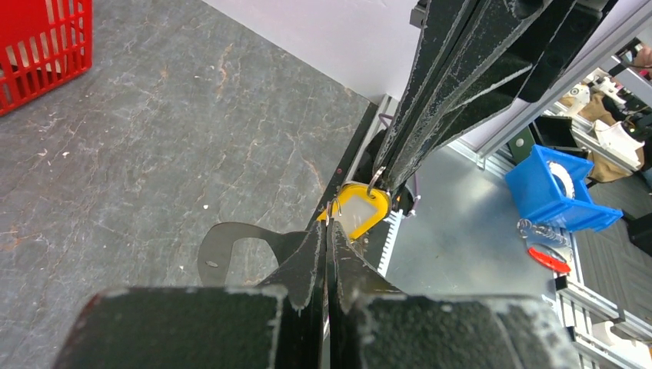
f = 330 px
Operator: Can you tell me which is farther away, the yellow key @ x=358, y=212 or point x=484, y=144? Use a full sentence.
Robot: Depth comparison of the yellow key @ x=358, y=212 and point x=484, y=144: the farther is point x=484, y=144.
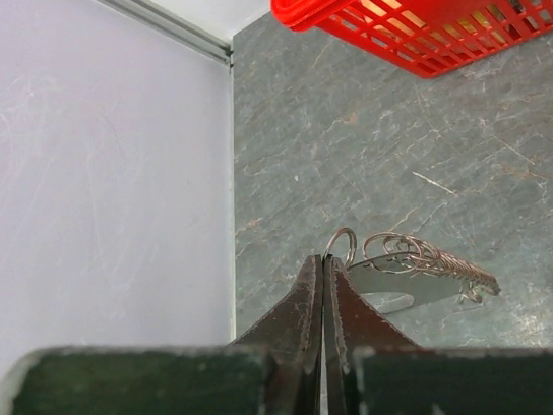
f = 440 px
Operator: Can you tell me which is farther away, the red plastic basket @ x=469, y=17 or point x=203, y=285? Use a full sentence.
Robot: Depth comparison of the red plastic basket @ x=469, y=17 and point x=203, y=285: the farther is point x=203, y=285.
